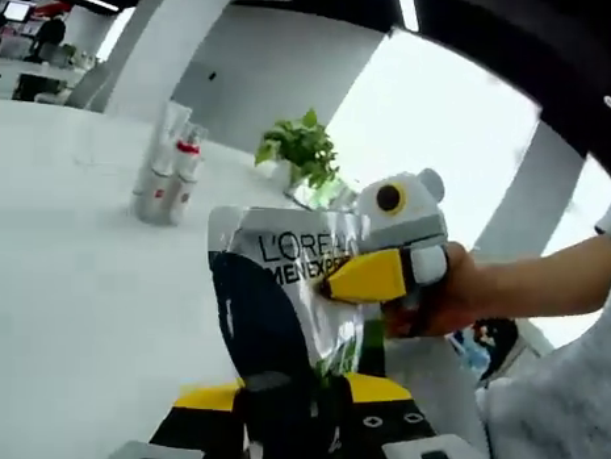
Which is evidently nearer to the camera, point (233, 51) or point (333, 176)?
point (333, 176)

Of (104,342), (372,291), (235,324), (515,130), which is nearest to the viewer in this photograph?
(235,324)

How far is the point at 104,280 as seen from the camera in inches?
9.40

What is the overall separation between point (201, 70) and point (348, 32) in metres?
1.889

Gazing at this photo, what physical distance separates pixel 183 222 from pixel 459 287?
1.416ft

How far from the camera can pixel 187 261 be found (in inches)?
14.47

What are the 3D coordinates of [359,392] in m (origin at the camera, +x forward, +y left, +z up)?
(0.086, -0.020, -0.057)

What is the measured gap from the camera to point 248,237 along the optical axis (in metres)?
0.091

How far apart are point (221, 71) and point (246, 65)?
0.346 m

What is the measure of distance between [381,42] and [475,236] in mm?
2133

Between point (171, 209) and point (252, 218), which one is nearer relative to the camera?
point (252, 218)

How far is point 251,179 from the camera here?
3.627 ft

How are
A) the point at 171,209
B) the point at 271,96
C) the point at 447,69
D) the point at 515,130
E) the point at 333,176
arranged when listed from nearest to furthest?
1. the point at 171,209
2. the point at 333,176
3. the point at 515,130
4. the point at 447,69
5. the point at 271,96

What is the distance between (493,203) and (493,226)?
211 millimetres

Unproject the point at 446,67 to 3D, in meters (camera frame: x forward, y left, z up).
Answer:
(2.175, -1.404, 1.624)

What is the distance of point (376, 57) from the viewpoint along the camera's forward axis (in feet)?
7.923

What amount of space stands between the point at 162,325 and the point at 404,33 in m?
3.233

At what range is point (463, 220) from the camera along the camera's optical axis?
7.258ft

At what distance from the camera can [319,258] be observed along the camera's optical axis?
11.9 centimetres

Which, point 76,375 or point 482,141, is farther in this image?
point 482,141

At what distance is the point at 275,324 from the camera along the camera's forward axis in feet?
0.287

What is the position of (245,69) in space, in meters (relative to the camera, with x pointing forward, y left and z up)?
(2.858, 0.680, 1.910)

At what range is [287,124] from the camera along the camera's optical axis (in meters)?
1.279
